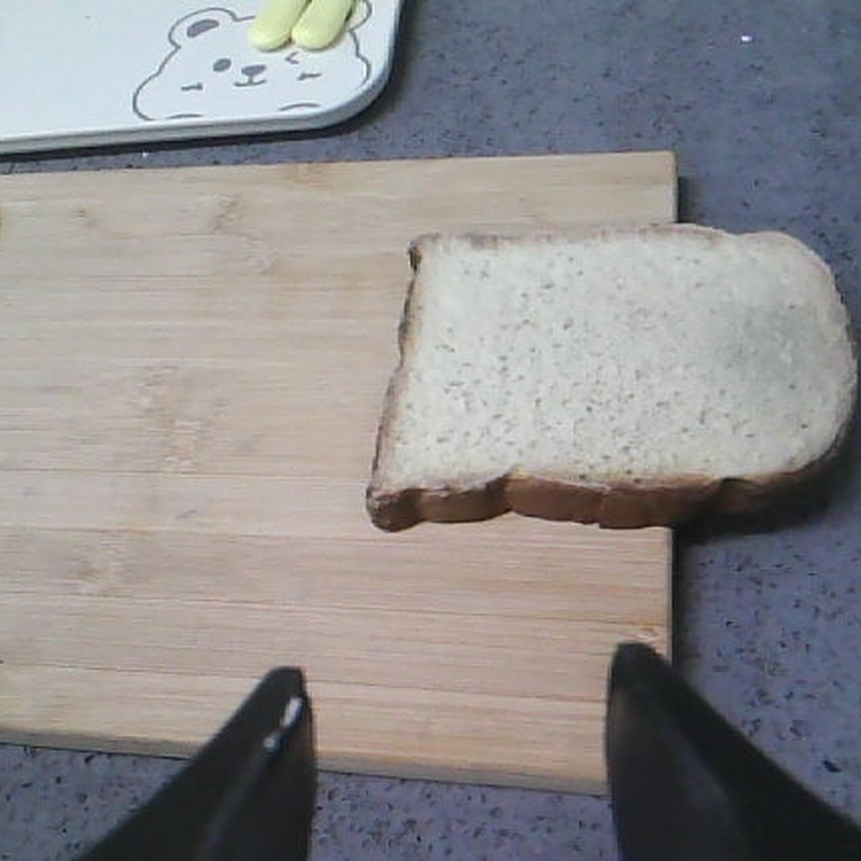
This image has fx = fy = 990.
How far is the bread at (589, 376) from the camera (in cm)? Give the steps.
Actual span ≈ 13.4 cm
Edges: (391, 380), (855, 372)
Apparent span = √((855 - 391)² + (380 - 372)²) = 464 px
Depth = focal length · actual span / apparent span = 990 · 13.4 / 464 = 28.6 cm
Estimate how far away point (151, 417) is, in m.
0.332
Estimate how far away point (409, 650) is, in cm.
26.9
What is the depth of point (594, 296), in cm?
31.0
